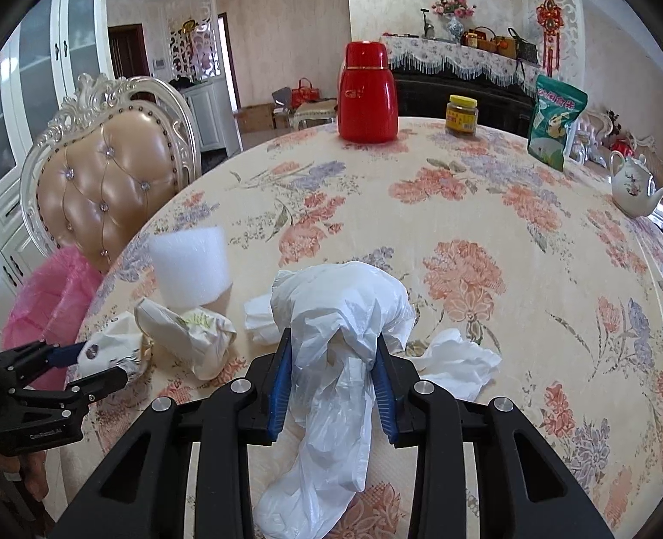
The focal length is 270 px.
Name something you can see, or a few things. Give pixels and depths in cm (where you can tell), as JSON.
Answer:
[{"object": "yellow-lidded jar", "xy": [462, 116], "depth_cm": 53.9}, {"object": "green pouch", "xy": [554, 120]}, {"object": "crumpled white plastic bag", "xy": [342, 297], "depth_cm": 10.1}, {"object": "tufted tan chair", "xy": [101, 181]}, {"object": "red thermos", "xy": [366, 99], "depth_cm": 46.4}, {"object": "crumpled tissue", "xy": [454, 361], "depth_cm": 14.2}]

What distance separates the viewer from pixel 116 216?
463 mm

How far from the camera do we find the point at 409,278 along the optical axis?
24.7 cm

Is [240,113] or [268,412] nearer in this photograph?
[268,412]

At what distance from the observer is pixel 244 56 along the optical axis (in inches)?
112.06

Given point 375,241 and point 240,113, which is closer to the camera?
point 375,241

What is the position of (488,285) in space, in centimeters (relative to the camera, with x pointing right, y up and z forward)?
(15.6, -1.6, 23.2)

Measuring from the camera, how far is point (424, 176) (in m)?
0.404

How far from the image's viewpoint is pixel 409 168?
1.401ft

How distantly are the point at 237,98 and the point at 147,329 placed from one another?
4.331 m

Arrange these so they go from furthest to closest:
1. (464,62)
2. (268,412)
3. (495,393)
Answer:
(464,62) > (495,393) > (268,412)

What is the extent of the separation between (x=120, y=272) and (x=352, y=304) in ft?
1.153

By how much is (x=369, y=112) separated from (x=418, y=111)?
5.841 feet

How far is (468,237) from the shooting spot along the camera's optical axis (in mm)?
288

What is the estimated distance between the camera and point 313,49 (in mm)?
2776

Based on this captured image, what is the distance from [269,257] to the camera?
281 mm

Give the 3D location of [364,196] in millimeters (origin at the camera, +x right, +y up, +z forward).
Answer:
(46, 102, 360)

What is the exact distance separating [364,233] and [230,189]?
10.02 inches
